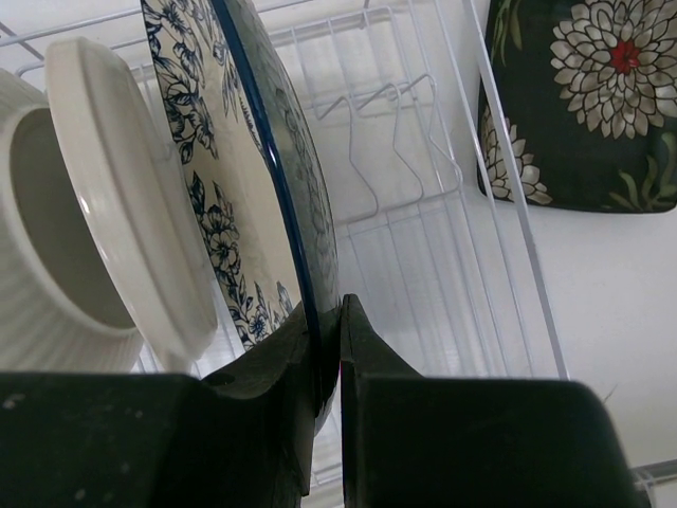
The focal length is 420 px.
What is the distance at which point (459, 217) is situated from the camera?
371mm

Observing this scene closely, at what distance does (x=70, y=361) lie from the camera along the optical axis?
0.623 ft

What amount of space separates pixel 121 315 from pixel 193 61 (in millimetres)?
133

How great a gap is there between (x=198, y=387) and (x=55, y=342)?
19.0 centimetres

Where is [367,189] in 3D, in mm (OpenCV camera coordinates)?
(17, -53, 360)

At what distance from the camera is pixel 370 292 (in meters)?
0.365

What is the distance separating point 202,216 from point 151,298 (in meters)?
0.083

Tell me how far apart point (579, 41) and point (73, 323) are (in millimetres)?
434

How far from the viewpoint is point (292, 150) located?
11.0cm

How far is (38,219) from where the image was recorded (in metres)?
0.175

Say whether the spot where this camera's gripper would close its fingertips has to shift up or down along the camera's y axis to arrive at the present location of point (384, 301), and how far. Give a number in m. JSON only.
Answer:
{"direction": "down", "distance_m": 0.025}

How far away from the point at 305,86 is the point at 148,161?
0.670ft

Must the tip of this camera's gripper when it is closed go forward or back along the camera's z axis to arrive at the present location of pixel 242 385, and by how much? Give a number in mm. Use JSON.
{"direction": "back", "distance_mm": 78}

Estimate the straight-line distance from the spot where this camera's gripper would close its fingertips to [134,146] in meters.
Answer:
0.106

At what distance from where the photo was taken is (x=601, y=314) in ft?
1.285

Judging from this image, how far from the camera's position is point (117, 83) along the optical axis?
0.597 feet

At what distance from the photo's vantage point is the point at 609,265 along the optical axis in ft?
1.279

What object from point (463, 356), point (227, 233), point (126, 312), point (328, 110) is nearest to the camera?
point (126, 312)

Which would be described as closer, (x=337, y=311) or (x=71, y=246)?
(x=337, y=311)

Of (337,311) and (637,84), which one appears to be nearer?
(337,311)

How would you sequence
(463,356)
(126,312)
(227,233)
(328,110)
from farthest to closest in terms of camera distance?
(463,356), (328,110), (227,233), (126,312)

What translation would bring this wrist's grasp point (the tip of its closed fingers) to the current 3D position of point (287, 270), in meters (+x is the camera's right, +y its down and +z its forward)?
(-0.024, -0.010, 0.054)

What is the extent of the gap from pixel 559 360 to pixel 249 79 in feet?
1.295

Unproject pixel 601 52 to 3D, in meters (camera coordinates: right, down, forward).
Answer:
(0.227, -0.178, 0.368)

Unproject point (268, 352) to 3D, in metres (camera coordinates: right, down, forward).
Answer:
(-0.017, 0.022, 0.091)

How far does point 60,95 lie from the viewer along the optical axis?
161 mm

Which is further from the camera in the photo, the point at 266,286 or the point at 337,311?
the point at 266,286
